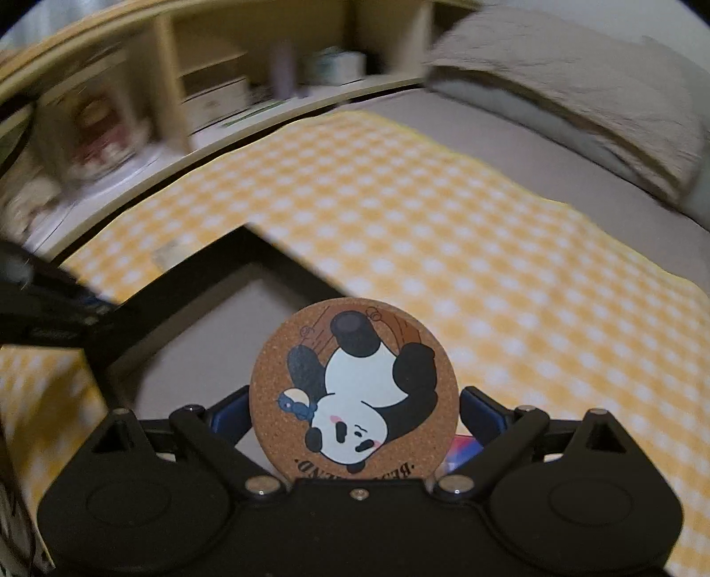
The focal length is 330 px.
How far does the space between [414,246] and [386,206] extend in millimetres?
80

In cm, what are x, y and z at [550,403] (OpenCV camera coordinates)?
(16.6, 8.4, 25.2)

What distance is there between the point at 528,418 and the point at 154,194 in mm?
523

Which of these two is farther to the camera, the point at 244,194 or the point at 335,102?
the point at 335,102

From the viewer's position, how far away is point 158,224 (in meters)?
0.364

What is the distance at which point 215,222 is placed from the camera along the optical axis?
371 mm

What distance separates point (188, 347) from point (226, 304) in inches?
2.21

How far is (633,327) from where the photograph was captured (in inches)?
11.78

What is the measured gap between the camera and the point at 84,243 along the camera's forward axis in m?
0.364

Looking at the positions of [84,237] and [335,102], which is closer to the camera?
[84,237]

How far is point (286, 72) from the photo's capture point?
0.564 m

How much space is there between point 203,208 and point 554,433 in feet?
1.434

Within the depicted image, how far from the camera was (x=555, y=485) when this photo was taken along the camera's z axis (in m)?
0.052

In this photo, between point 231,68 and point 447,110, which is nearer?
point 231,68

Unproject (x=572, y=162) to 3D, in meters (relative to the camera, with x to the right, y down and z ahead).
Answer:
(0.465, -0.323, 0.572)

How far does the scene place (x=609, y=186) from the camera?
524 millimetres

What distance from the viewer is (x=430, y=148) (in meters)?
0.518
